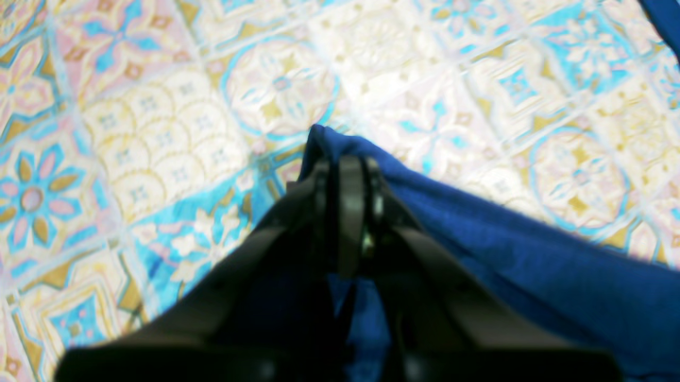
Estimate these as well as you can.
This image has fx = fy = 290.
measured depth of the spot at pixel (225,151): 8.1 inches
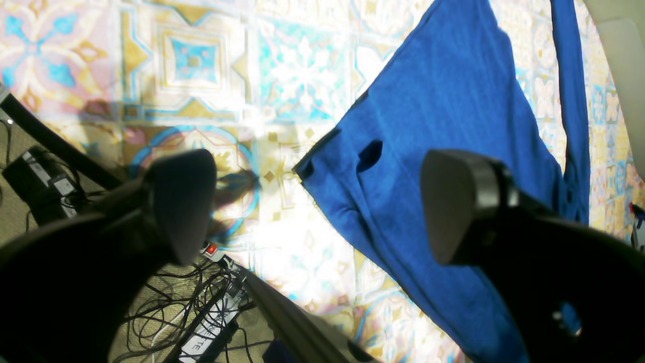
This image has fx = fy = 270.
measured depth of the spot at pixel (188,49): 7.8 inches
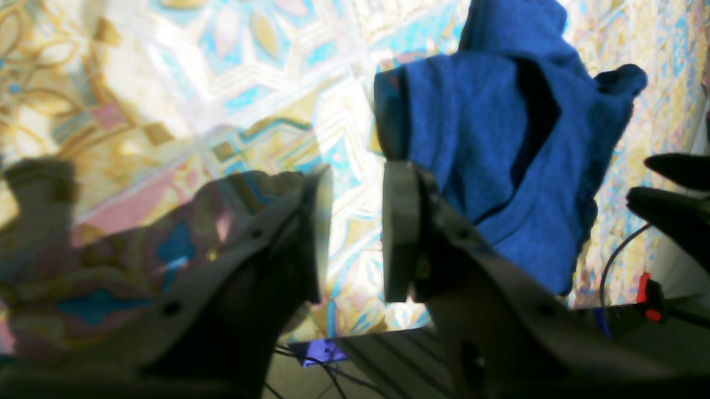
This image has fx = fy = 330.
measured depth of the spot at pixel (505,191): 6.8 inches
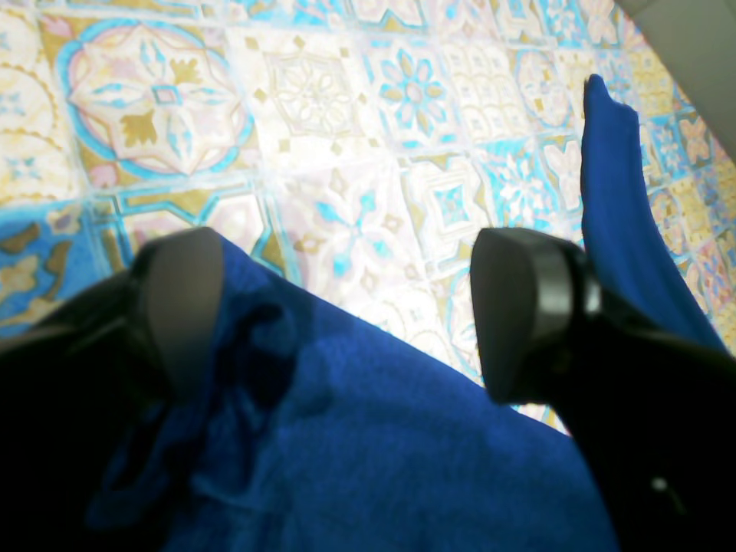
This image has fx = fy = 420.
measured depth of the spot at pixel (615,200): 16.8 inches
